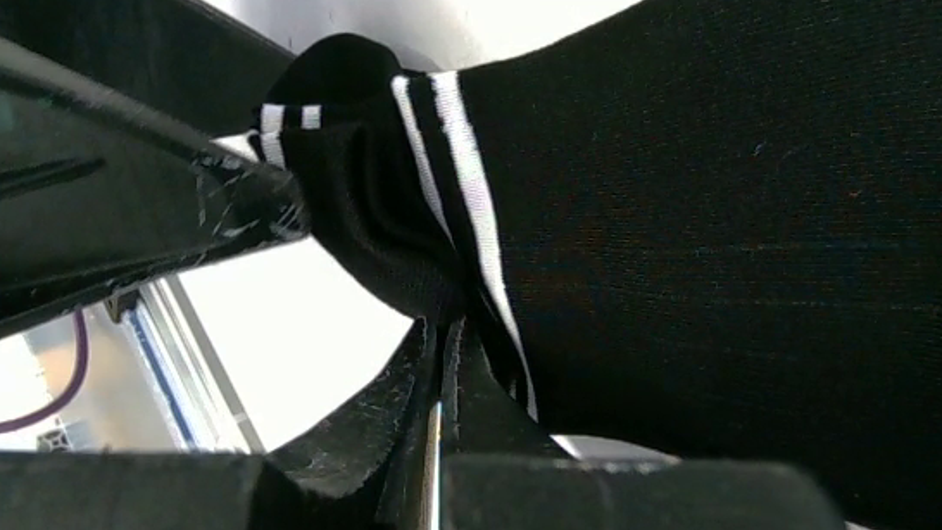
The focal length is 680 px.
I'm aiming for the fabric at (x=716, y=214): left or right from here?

With respect to the fingers, the fabric at (x=716, y=214) is located on the right.

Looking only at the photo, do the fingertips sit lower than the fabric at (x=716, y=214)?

Yes.

